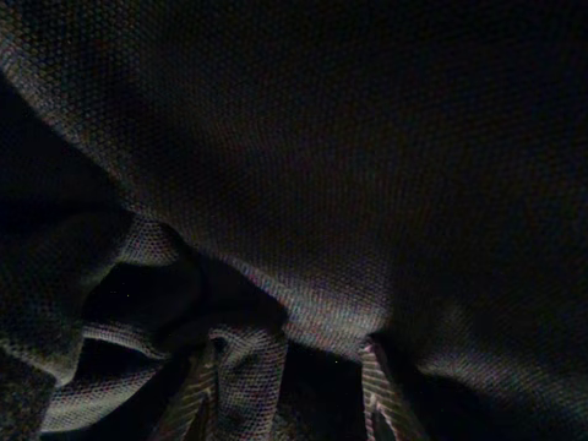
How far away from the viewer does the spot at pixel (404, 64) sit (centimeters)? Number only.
6.0

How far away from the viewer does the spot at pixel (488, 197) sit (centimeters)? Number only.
6.9

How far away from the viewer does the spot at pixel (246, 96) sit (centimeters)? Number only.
6.4

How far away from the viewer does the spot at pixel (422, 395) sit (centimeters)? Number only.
6.5

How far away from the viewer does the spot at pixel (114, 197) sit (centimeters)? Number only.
8.2

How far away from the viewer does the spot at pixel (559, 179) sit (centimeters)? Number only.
6.4

